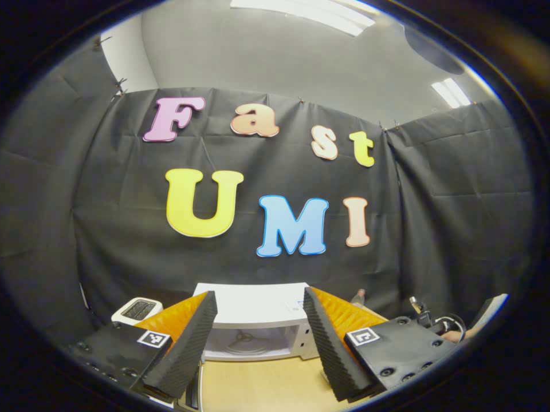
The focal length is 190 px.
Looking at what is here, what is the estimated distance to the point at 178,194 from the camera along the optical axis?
722 mm

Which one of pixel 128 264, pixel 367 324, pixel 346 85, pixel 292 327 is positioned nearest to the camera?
pixel 367 324

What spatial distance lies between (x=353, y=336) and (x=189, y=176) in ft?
2.761

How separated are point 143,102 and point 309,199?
45.45 inches

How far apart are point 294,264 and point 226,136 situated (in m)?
0.802

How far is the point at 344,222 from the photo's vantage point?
0.974 metres

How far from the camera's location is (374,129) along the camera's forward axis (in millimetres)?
1167

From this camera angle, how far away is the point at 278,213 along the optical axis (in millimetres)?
865

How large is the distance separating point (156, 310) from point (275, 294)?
17.29 inches

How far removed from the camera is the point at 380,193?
3.551 feet

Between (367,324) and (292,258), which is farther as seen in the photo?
(292,258)

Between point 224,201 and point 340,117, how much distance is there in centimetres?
102.4

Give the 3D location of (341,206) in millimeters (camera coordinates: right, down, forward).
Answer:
(374, 4, 987)

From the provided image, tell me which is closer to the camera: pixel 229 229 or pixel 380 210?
pixel 229 229

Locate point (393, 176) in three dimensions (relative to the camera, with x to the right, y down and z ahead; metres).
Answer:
(0.855, -0.241, 1.097)

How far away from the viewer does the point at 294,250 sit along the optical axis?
2.831ft

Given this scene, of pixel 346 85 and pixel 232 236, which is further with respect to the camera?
pixel 346 85

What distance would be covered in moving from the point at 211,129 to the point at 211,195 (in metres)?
0.401

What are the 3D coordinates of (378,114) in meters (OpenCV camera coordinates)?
(1.369, -1.323, 1.797)

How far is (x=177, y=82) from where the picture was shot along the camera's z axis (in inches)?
67.17

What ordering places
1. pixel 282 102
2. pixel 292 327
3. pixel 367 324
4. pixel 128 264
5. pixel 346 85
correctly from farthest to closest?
pixel 346 85 → pixel 282 102 → pixel 128 264 → pixel 292 327 → pixel 367 324

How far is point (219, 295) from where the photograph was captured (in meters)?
0.519

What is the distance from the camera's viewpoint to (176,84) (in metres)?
1.732
